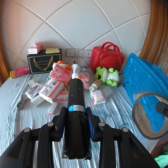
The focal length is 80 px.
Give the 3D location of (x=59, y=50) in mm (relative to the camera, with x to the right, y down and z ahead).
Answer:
(-190, -265, 574)

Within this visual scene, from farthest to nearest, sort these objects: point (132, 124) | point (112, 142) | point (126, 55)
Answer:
point (126, 55)
point (132, 124)
point (112, 142)

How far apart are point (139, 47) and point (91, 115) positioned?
3.595ft

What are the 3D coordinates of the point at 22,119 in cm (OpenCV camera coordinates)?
(-33.2, 19.3, 30.6)

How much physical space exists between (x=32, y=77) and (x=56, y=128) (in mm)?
644

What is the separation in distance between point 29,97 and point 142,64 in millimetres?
742

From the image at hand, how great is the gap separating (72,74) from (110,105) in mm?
312

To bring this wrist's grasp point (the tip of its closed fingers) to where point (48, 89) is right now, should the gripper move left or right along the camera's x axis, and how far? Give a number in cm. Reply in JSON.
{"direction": "left", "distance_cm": 16.8}

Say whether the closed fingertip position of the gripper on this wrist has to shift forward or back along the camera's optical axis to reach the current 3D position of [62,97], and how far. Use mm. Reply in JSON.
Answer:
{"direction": "forward", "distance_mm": 311}

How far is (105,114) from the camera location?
0.439 meters

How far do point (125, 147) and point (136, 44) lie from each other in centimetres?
105.7

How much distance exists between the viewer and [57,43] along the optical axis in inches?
23.41

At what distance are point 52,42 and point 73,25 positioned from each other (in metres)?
0.233

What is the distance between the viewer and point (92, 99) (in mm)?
506

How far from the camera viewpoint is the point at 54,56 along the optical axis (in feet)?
1.799

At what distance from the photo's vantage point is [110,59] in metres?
0.619

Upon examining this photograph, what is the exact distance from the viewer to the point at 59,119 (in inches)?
3.32

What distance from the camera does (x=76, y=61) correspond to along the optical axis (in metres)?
0.750

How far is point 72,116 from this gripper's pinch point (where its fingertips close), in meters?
0.032

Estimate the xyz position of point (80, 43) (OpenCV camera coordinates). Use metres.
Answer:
(-0.029, -0.357, 0.646)

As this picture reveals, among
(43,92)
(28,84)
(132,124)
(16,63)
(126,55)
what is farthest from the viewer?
(126,55)

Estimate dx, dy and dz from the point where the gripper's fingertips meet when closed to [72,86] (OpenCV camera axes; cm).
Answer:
(-1.0, -3.6, 2.2)

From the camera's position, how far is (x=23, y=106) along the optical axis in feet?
1.173

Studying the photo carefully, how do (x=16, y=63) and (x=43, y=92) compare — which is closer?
(x=43, y=92)

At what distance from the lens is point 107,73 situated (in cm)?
62.9

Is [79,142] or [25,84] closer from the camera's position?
[79,142]

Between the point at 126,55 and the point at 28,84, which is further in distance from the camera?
the point at 126,55
